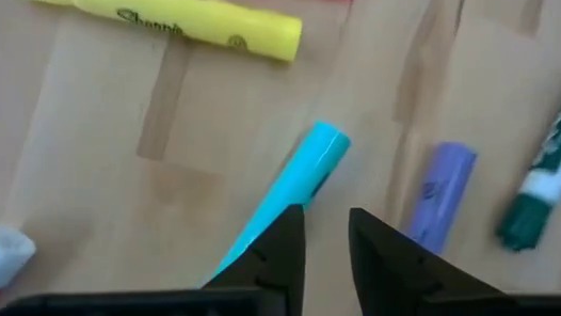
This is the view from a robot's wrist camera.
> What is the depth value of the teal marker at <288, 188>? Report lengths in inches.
Approximately 5.6in
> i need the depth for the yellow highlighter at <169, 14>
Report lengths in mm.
Approximately 139mm
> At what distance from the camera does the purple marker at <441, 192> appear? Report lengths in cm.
Approximately 14.9cm
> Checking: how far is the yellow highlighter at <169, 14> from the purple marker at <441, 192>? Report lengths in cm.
Approximately 13.6cm
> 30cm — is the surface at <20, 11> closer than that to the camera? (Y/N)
Y
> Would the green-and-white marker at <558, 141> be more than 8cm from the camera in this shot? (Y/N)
Y
